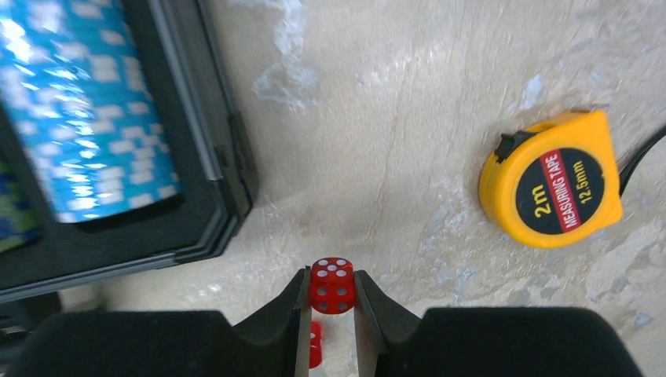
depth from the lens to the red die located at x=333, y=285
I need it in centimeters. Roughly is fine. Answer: 12 centimeters.
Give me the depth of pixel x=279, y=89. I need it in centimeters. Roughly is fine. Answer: 16 centimeters.
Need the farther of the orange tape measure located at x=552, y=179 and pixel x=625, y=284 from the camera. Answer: Pixel x=625, y=284.
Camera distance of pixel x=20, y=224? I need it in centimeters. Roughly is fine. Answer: 11 centimeters.
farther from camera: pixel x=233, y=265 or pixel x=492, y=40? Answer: Pixel x=233, y=265.
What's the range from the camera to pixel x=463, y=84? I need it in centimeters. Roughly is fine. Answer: 16 centimeters.
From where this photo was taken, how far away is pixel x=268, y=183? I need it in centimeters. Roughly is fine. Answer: 17 centimeters.
